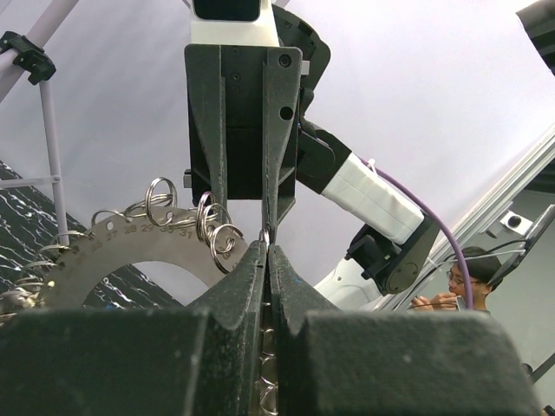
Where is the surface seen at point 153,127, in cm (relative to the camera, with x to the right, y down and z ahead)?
(-24.8, -17.4, 71.0)

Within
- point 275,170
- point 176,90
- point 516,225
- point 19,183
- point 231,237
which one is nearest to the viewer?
point 231,237

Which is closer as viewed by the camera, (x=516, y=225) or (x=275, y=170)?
(x=275, y=170)

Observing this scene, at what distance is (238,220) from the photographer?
2.497 feet

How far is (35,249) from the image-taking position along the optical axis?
1.801 ft

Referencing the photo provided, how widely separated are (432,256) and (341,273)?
1.247ft

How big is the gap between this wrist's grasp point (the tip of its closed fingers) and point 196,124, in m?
0.091

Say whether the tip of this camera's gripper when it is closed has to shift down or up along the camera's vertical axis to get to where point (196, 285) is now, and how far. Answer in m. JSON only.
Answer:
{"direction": "down", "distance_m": 0.152}

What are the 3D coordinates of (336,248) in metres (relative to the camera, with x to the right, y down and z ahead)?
(0.152, 0.087, 0.789)

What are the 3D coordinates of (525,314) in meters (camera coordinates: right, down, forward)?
(2.066, 0.838, 2.719)

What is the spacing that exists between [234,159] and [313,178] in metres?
0.140

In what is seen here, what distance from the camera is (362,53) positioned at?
2.341 feet

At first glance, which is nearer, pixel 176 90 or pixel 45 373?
pixel 45 373

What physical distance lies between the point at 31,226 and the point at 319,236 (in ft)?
1.854

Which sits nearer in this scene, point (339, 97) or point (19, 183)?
point (19, 183)

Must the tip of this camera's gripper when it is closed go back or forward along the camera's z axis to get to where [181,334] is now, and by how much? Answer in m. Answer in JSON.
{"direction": "back", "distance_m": 0.117}

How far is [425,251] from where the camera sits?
47.7cm

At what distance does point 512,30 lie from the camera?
2.347 feet

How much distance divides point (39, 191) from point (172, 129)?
0.301 metres

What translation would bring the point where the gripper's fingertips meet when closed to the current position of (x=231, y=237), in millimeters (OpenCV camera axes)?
(-16, -6, 6)

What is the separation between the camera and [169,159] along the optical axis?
725 mm

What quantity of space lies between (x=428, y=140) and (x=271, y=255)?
74.1 centimetres

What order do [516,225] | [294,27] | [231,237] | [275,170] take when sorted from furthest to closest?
[516,225], [294,27], [275,170], [231,237]

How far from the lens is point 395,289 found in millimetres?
489

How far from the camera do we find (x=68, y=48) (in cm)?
67.8

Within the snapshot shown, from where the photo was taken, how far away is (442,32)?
0.711m

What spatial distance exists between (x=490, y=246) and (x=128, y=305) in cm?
80.3
